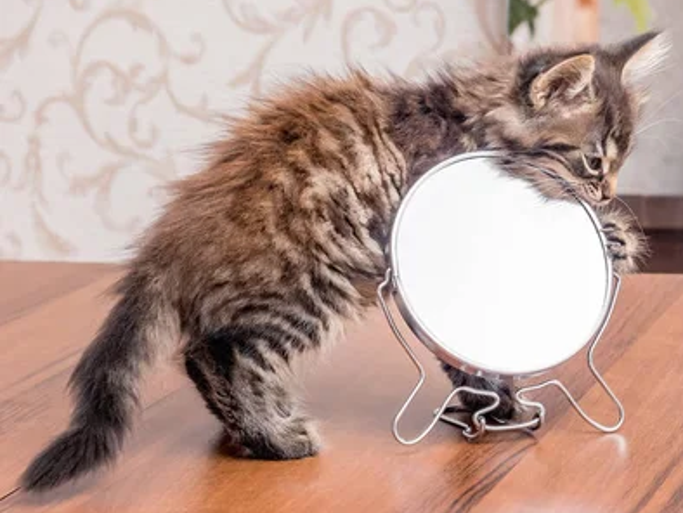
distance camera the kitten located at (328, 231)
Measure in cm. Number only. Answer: 119.7
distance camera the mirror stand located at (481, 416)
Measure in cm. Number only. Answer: 122.5
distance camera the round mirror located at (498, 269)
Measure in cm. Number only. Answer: 124.3
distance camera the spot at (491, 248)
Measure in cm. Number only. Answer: 124.4
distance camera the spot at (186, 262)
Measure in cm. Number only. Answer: 118.6
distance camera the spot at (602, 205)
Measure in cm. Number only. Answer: 127.8
